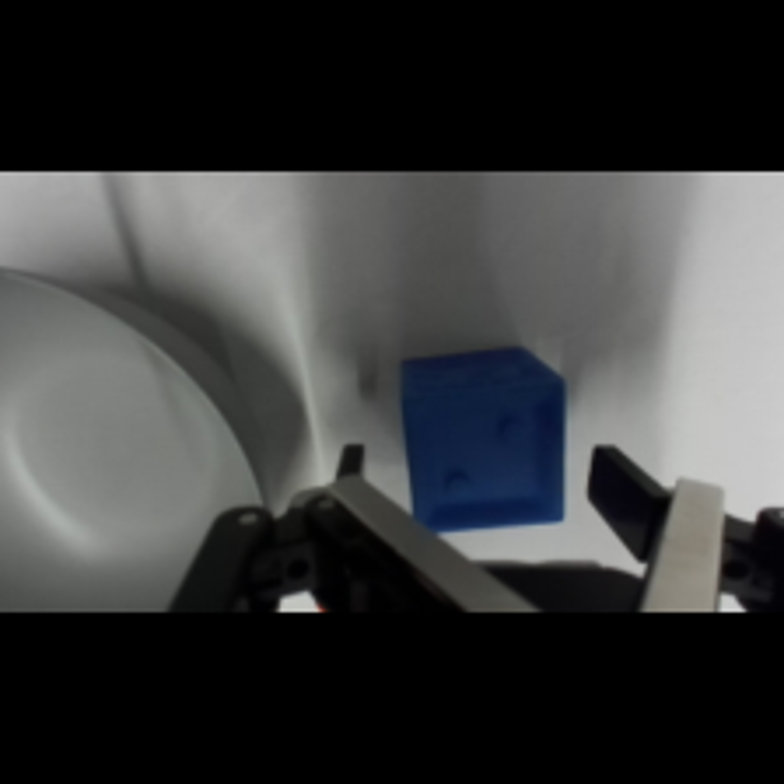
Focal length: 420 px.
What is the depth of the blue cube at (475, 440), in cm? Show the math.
Actual span ≈ 5.3 cm
Endpoints: (406, 446), (566, 433)
Span in the image = √((566 − 406)² + (446 − 433)²) = 161 px
Distance = focal length × actual span / span in the image = 420 × 5.3 / 161 = 13.8 cm
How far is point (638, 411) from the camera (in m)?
0.185
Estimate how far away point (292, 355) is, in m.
0.180
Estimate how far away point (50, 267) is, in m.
0.171
